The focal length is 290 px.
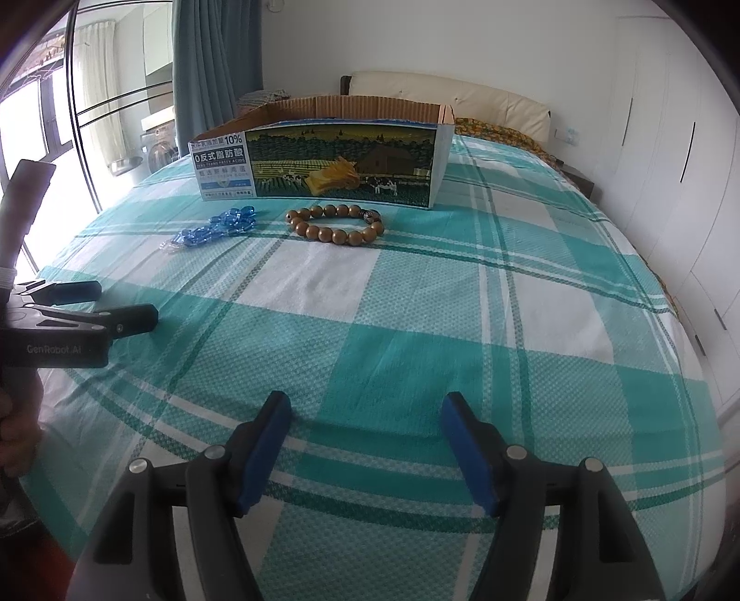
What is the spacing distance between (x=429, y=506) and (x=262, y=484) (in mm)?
64

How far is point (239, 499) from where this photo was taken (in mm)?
58

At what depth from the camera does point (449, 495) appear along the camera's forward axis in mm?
94

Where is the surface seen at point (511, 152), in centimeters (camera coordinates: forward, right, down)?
(51.0, 33.8, -38.7)

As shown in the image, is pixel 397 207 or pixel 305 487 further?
pixel 397 207

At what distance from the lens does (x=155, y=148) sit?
1.633 metres

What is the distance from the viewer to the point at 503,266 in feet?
0.646

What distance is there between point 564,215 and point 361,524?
1.246ft

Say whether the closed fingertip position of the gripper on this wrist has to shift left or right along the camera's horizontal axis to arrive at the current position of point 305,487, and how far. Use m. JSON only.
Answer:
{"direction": "left", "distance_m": 0.025}

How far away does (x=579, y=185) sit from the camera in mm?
1671

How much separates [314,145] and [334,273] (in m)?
0.139

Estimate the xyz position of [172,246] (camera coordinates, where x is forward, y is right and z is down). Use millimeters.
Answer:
(220, -184, -70)

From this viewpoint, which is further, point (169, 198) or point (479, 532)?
point (169, 198)

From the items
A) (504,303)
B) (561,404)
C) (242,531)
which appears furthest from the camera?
(504,303)

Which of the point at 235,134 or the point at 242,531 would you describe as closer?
the point at 242,531

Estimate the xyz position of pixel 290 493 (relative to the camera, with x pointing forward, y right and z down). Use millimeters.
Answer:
(95, -29, 69)

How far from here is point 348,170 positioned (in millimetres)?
240

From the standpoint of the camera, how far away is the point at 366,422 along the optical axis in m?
0.118

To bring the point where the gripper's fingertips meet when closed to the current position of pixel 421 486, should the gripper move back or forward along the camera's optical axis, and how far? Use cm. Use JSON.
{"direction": "back", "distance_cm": 3.1}

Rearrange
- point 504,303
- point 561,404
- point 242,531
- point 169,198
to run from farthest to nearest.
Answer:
point 169,198, point 504,303, point 561,404, point 242,531

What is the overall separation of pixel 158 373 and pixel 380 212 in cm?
21.7

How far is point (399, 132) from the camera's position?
0.203 m

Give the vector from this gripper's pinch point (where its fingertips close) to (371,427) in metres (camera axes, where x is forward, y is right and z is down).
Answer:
(-0.013, 0.002, 0.010)

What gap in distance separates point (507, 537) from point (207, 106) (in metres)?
2.090

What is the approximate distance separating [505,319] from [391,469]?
0.111m

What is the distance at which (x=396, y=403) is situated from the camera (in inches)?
4.88

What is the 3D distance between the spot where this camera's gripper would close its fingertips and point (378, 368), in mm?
16
